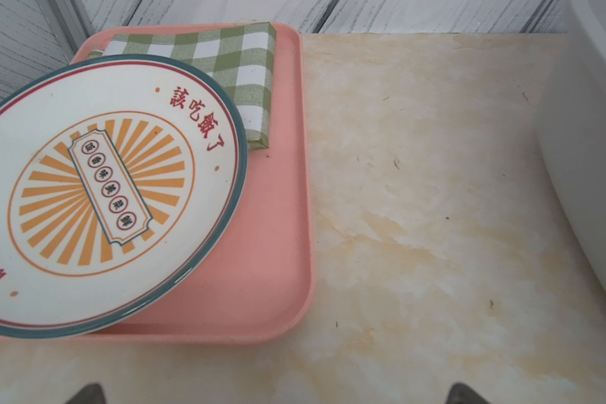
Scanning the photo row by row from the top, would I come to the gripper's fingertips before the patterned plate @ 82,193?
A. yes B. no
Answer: B
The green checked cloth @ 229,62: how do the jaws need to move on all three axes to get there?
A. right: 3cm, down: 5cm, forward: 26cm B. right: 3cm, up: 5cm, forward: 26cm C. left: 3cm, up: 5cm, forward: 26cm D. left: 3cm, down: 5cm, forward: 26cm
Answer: C
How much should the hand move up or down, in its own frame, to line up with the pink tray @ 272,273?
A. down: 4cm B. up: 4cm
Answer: A
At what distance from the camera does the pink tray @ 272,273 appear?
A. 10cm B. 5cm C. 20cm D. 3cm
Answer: C
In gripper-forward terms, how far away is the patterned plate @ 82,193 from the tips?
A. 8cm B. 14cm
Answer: B
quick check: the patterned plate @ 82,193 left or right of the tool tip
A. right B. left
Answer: B
